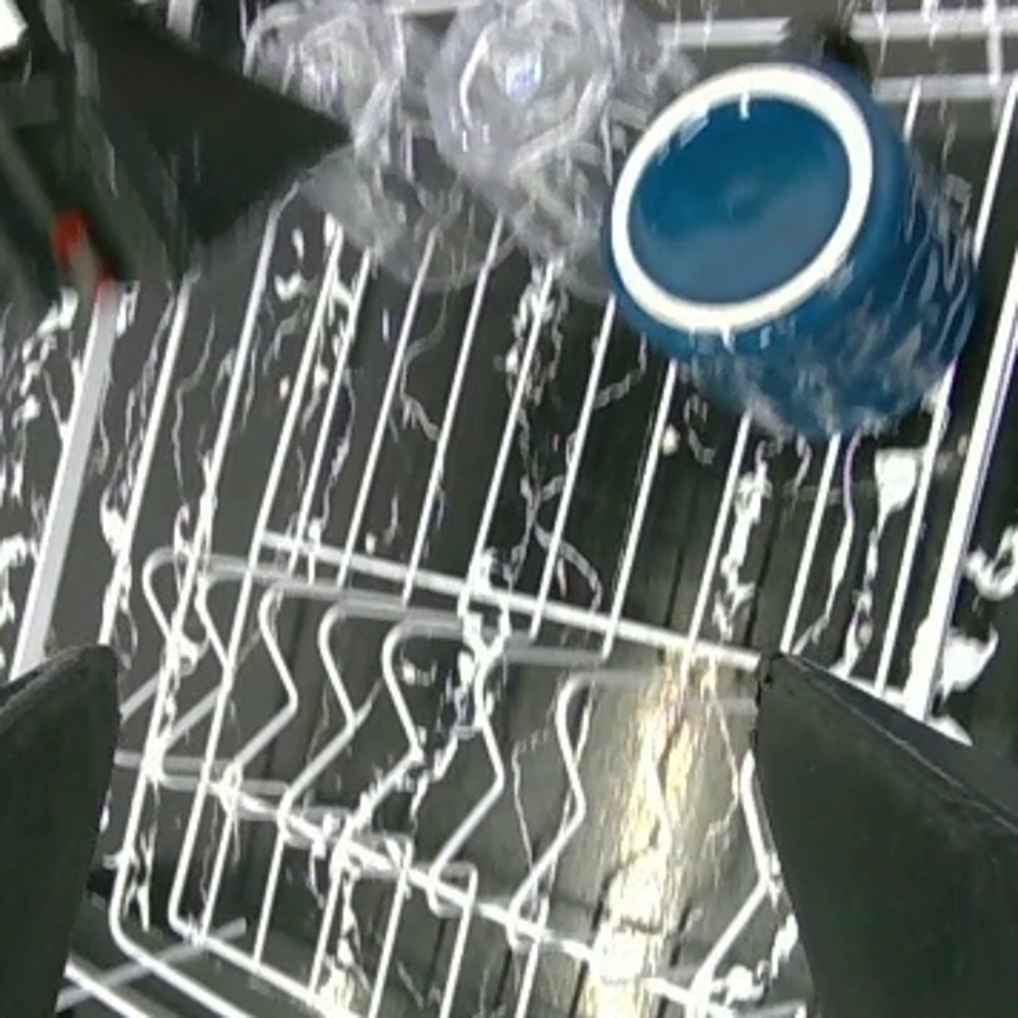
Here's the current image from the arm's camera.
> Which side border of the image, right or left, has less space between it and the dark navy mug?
Right.
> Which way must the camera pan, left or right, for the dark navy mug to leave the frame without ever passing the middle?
Left.
